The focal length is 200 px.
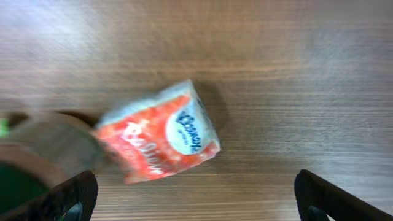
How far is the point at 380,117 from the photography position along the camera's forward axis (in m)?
0.156

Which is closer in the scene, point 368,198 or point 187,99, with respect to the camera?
point 187,99

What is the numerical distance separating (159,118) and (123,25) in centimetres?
6.7

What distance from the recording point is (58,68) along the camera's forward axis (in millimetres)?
140

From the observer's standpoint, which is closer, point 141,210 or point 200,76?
point 200,76

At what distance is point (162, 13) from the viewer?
0.420 ft

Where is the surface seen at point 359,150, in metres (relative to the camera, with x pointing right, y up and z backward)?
(0.138, -0.034, -0.168)

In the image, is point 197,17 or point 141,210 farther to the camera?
point 141,210

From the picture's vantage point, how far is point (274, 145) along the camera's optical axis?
0.165m

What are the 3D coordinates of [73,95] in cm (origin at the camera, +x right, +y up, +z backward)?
(-9.2, 1.2, -14.7)

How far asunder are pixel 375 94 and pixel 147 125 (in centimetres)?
17.0

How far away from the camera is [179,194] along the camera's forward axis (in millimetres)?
183

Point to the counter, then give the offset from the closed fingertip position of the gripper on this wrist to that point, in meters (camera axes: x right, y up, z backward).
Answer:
(277, 73), offset (0.058, 0.061, -0.047)

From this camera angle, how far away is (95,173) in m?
0.174

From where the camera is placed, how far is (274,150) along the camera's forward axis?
0.547 feet

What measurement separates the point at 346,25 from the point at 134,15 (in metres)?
0.139

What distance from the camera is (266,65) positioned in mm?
140

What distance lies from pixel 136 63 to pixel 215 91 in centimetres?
6.0
